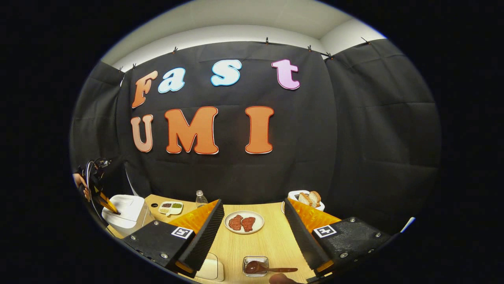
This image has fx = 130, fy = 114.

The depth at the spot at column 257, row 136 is 69.3 cm.
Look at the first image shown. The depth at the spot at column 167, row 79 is 58.2 cm.
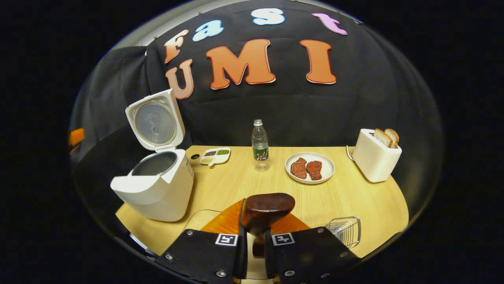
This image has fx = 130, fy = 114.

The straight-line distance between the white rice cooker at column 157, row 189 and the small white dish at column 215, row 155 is 44.9 cm.
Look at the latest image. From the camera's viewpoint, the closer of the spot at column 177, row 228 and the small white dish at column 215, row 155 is the spot at column 177, row 228.
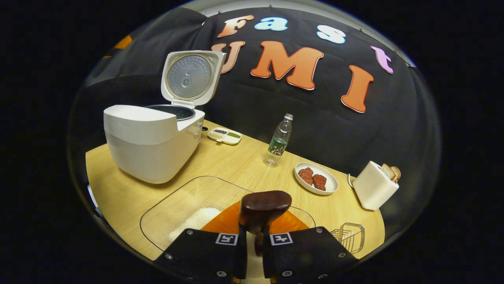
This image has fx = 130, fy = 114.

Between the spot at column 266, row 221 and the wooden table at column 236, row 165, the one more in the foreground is the spot at column 266, row 221.
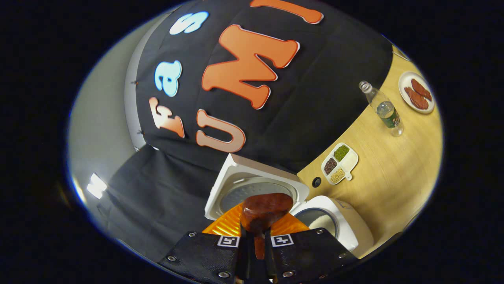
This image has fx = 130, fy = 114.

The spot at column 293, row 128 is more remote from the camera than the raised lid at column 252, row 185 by 31.0 cm.
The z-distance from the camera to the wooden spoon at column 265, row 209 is 7.1 cm.
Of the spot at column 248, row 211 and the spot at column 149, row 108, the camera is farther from the spot at column 149, row 108.
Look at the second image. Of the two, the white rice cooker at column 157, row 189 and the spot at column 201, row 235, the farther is the white rice cooker at column 157, row 189.
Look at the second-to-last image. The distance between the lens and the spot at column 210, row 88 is 35.0 cm.
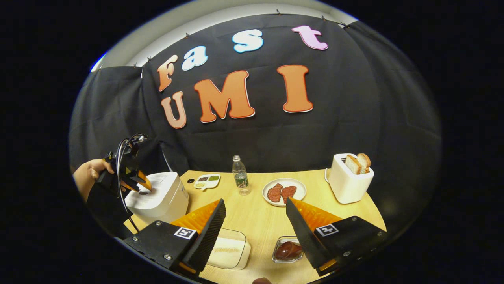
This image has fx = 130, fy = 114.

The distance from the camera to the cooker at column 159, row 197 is 29.1 cm.
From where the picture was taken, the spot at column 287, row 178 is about 56.8 cm away.
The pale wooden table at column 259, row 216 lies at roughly 39.1 cm from the camera.
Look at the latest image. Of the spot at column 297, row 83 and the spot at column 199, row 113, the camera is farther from the spot at column 199, row 113.
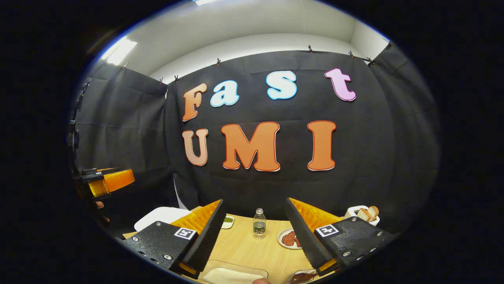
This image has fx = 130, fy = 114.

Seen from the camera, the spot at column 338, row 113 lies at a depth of 54.9 cm.
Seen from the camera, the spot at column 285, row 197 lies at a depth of 63.3 cm.
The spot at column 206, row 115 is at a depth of 79.7 cm.
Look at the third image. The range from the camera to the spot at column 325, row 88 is 49.0 cm.
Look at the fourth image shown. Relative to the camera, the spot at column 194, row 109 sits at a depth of 54.1 cm.
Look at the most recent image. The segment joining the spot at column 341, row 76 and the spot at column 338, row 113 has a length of 31.2 cm.
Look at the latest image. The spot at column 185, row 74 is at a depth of 85.7 cm.
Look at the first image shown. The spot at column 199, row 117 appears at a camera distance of 65.3 cm.
